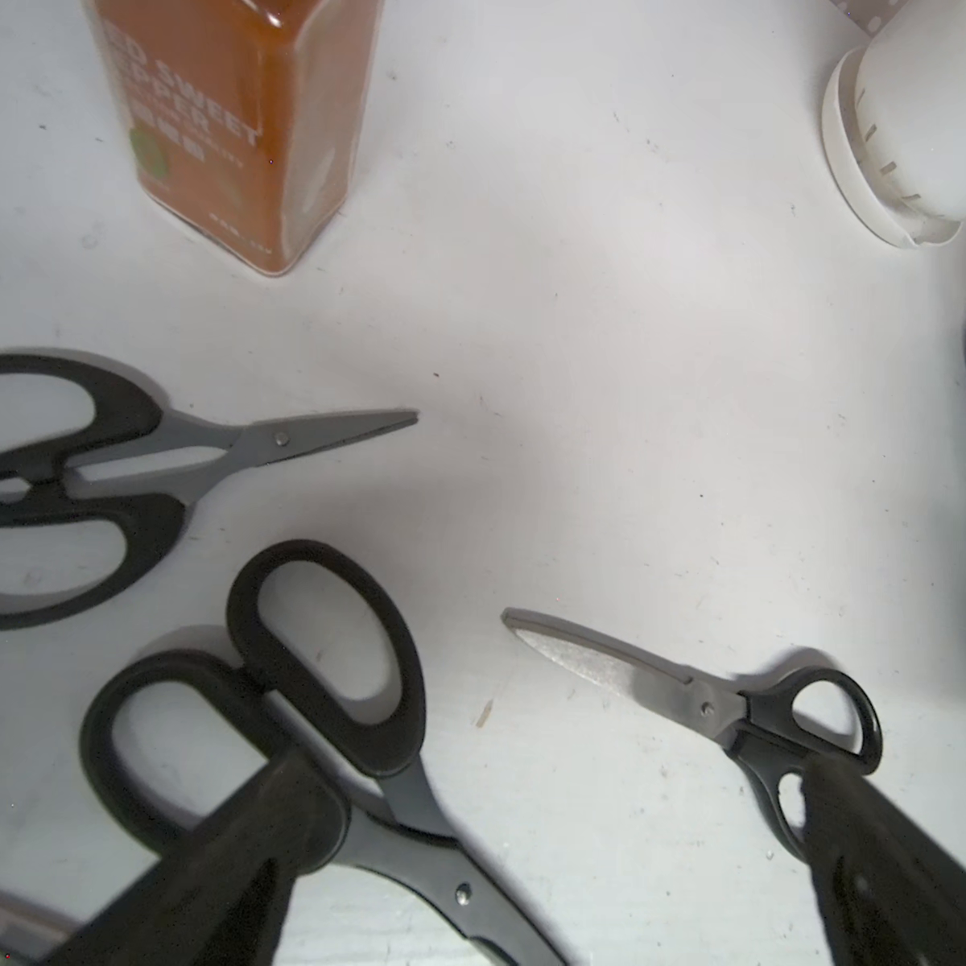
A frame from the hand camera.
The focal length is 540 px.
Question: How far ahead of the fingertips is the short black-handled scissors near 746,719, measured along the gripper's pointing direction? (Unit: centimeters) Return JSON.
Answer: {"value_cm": 8.0}

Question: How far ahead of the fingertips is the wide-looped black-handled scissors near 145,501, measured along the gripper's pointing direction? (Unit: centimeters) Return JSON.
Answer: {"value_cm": 5.6}

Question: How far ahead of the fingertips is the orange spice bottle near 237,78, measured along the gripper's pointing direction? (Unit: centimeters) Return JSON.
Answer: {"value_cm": 6.1}

